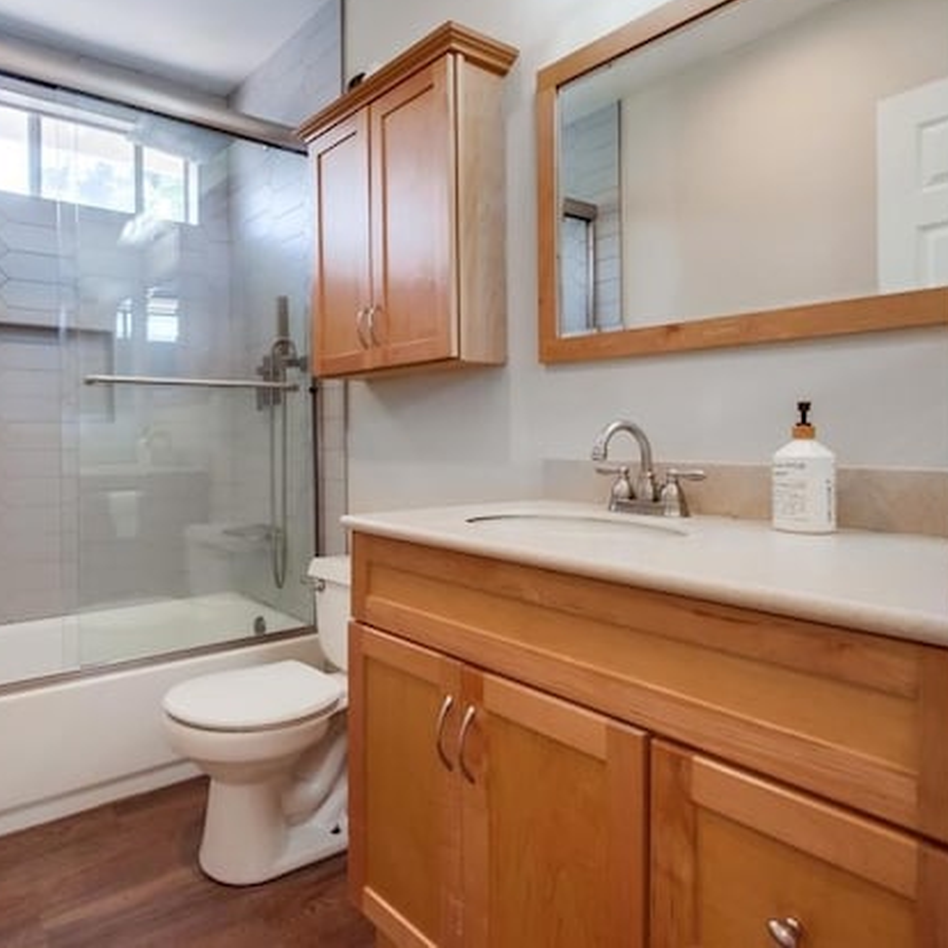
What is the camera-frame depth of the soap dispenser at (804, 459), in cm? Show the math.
Opposite edges: (804, 399), (803, 534)
Real span parallel to the image plane ≈ 21.5 cm
Apparent span = sqrt((804 - 803)^2 + (534 - 399)^2) = 135 px
Focal length ≈ 680 px
Distance = focal length * real span / apparent span = 680 * 21.5 / 135 = 108.3 cm
